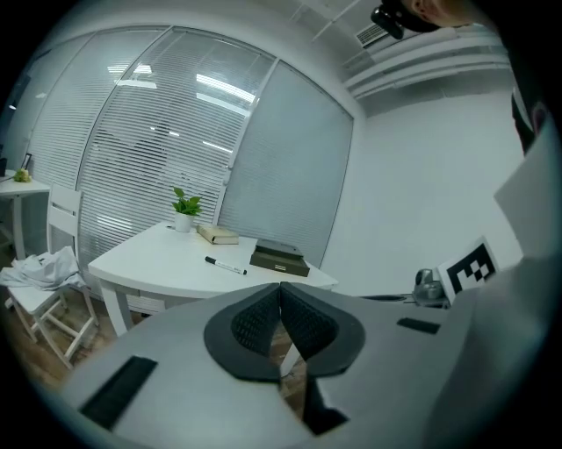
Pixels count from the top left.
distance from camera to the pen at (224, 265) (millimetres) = 387
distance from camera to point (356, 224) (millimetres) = 1192
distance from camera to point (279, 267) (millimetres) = 482
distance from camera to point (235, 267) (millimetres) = 394
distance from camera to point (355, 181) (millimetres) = 1293
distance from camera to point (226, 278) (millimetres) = 330
